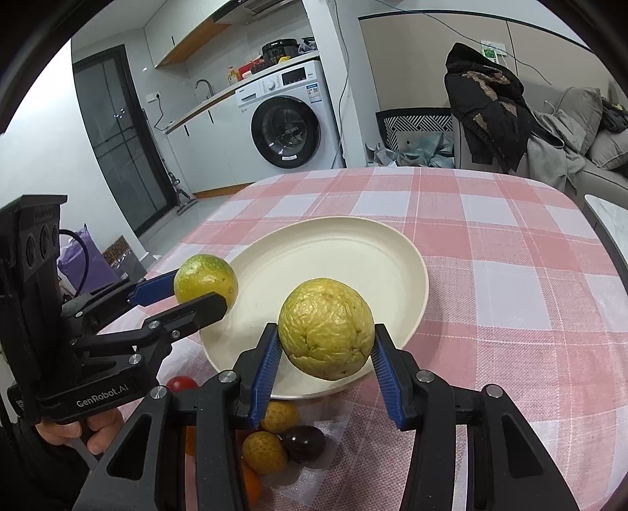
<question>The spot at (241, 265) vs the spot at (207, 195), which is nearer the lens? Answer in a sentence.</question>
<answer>When the spot at (241, 265) and the spot at (207, 195) are compared by distance to the camera, the closer is the spot at (241, 265).</answer>
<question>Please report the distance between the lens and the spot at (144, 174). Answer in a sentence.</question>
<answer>The spot at (144, 174) has a depth from the camera of 170.2 cm.</answer>
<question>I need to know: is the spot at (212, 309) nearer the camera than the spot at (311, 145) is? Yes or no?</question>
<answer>yes</answer>
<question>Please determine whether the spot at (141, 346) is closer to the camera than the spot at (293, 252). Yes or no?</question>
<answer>yes</answer>
